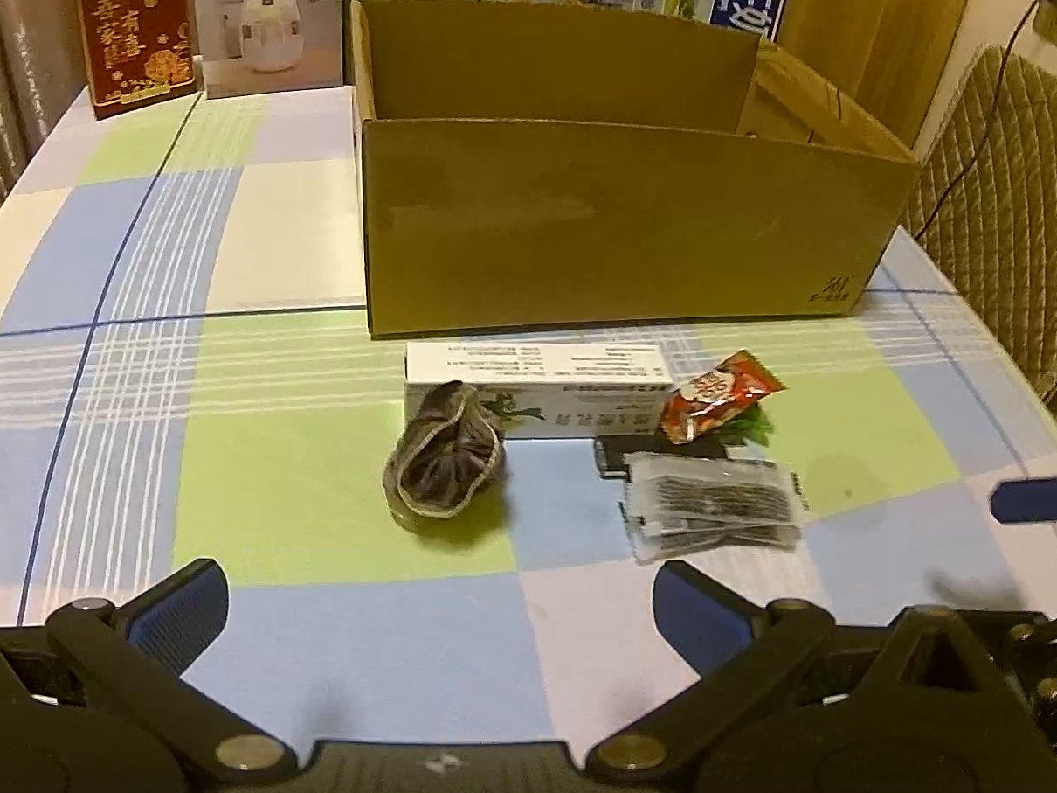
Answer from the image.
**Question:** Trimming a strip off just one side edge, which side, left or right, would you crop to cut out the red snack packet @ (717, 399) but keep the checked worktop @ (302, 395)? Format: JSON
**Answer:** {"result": "right"}

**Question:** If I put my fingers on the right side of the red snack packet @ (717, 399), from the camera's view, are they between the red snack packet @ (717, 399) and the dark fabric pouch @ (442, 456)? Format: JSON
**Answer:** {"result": "no"}

